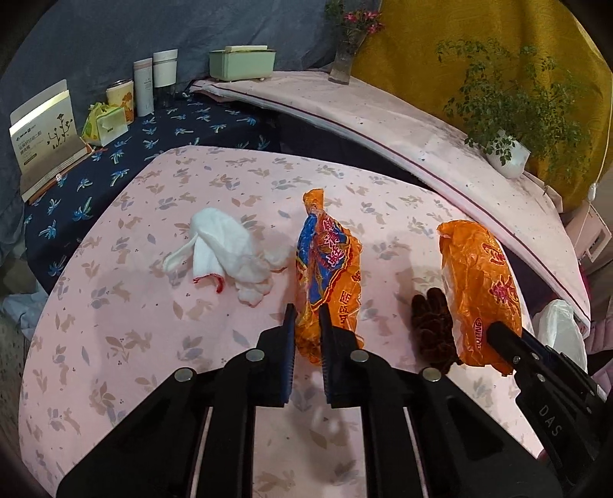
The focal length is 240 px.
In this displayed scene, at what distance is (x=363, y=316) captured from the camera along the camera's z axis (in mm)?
214

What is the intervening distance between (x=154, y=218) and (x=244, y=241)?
148mm

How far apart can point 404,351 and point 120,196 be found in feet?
1.389

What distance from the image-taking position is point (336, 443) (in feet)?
0.451

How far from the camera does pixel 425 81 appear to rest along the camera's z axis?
2.440ft

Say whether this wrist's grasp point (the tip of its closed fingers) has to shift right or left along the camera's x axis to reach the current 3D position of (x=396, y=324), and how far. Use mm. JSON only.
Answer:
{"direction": "right", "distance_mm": 88}

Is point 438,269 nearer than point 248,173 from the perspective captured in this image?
Yes

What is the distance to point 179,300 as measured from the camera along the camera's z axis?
7.66 inches

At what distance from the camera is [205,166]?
0.339 m

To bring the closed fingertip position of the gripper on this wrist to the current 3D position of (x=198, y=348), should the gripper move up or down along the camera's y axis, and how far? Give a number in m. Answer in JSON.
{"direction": "down", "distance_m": 0.048}

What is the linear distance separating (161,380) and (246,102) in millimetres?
644

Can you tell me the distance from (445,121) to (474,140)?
0.395 meters

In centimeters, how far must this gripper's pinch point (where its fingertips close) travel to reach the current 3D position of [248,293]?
8.8

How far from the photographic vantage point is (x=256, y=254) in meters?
0.206

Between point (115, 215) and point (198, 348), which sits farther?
point (115, 215)

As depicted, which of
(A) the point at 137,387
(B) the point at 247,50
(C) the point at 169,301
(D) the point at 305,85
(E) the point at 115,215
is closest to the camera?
(A) the point at 137,387

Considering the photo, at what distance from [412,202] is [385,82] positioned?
35.77 inches

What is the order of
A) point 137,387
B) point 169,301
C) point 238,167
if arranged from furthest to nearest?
point 238,167 → point 169,301 → point 137,387

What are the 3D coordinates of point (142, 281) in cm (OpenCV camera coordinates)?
(-16.8, 3.3, 19.7)

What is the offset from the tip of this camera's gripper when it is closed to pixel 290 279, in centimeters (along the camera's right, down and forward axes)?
(-1.5, -0.6, 9.5)

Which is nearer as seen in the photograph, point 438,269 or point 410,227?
point 438,269

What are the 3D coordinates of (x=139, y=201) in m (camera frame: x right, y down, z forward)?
(-0.239, -0.067, 0.270)

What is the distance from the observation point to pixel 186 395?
0.053m

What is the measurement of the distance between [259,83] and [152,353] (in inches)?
29.94

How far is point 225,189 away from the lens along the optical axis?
12.01 inches

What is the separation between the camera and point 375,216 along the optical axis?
312 millimetres

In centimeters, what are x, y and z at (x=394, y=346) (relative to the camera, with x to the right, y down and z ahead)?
(8.2, 9.1, 19.8)
